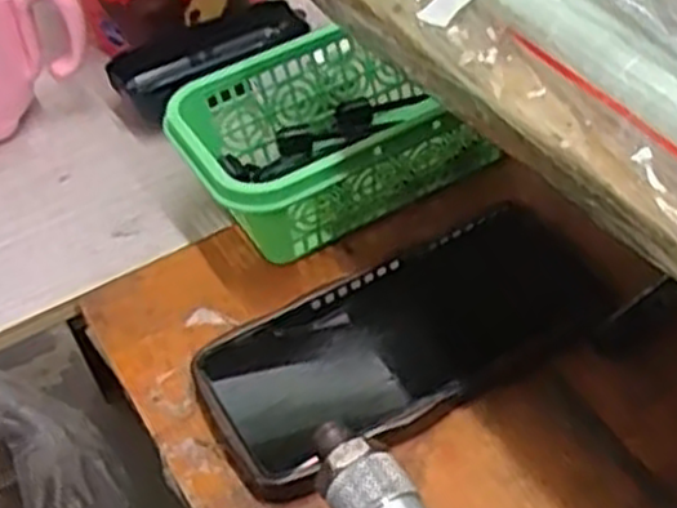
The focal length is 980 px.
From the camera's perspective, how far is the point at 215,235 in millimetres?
471

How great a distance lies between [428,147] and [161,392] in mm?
159

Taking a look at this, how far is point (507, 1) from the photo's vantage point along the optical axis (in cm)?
31.6

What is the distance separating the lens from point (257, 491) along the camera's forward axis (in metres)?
0.359

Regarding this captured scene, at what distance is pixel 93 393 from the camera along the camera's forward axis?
4.332 feet

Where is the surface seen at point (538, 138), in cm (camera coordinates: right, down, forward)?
(5.8, -3.4, 28.4)

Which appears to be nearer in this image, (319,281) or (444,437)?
(444,437)

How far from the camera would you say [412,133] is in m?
0.422

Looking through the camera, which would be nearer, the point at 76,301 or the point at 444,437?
the point at 444,437

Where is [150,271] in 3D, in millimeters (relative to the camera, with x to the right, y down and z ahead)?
(-87, 8, 458)

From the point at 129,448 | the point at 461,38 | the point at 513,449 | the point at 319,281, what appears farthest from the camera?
the point at 129,448

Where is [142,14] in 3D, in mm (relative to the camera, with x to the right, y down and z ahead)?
(-108, -132, 551)

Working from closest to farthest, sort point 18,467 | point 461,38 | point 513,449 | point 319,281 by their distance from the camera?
1. point 461,38
2. point 513,449
3. point 319,281
4. point 18,467

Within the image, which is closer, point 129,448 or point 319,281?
point 319,281

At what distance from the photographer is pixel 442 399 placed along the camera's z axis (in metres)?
0.372

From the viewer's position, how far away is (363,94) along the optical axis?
0.501 m

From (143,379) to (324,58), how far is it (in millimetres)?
180

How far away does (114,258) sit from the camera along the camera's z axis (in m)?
0.465

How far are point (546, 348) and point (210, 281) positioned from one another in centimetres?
15.5

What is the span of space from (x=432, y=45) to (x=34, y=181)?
0.272 meters

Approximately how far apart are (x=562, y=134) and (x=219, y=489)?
7.32 inches

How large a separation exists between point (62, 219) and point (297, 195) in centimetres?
14.7

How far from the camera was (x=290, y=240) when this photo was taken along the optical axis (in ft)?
1.439
